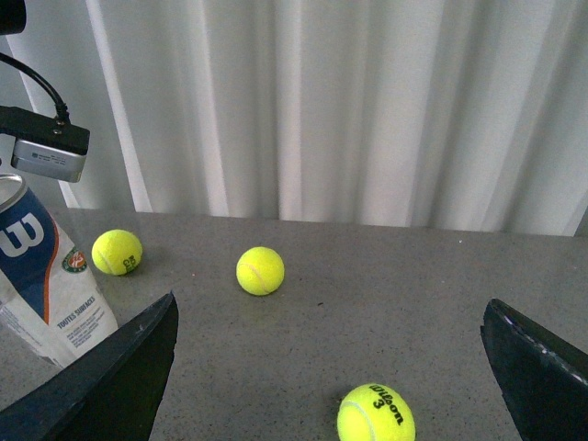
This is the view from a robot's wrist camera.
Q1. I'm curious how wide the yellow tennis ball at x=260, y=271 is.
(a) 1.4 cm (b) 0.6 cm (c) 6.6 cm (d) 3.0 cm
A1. c

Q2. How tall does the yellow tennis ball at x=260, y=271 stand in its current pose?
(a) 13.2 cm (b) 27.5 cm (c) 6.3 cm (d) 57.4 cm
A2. c

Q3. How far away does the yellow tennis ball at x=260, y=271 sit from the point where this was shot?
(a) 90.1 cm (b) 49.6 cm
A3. b

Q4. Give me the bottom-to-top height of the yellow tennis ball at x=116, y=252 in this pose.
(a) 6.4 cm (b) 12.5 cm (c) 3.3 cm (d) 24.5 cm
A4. a

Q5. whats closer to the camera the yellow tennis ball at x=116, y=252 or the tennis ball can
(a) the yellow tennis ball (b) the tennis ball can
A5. b

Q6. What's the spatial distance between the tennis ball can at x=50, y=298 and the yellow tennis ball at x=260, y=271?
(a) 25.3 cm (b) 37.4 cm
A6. a

